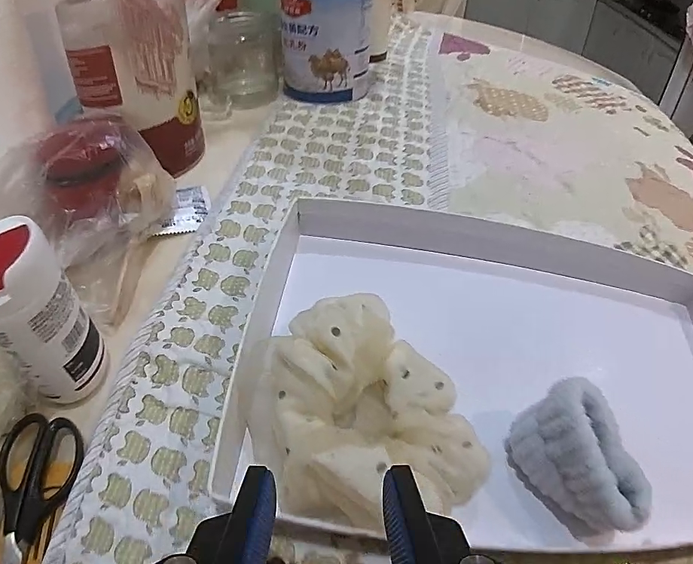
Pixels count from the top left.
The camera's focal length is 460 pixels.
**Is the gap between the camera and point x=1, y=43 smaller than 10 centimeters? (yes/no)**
No

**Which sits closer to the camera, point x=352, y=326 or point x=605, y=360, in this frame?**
point x=352, y=326

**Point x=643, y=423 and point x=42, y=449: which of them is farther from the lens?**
point x=643, y=423

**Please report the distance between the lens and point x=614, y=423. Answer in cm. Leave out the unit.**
19.3

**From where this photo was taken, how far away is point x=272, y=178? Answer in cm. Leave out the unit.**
38.5

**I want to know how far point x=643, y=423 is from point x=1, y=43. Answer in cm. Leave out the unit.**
50.0

